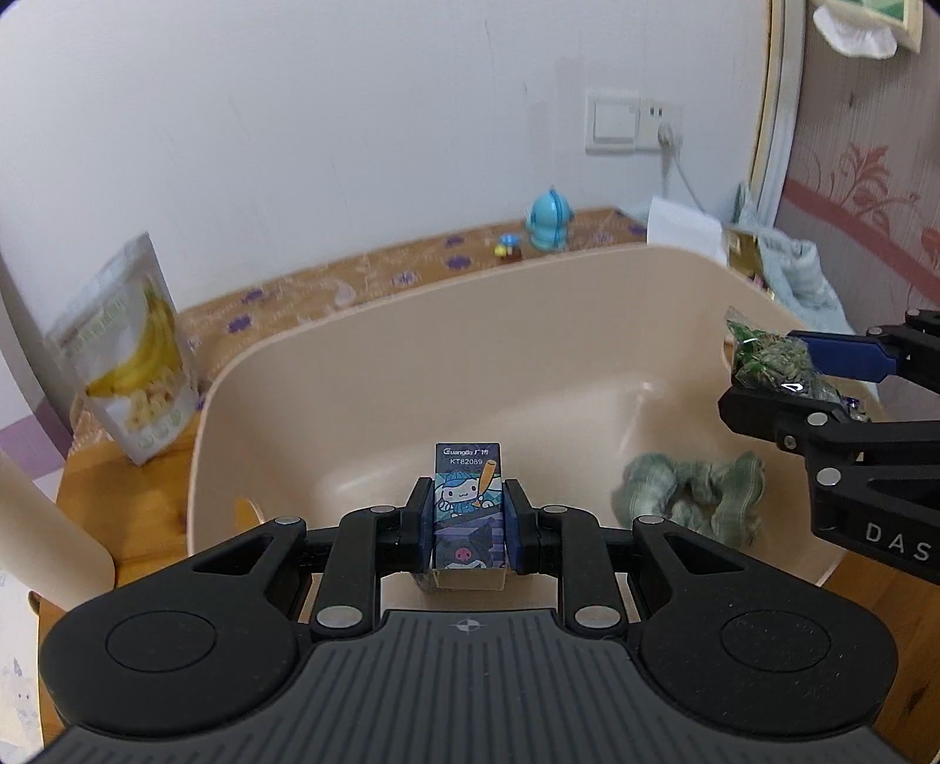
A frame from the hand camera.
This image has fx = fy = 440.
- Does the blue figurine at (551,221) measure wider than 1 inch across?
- yes
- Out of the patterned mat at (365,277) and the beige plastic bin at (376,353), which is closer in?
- the beige plastic bin
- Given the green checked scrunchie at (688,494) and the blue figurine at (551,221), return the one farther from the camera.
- the blue figurine
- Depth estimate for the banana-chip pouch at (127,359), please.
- 10.2 inches
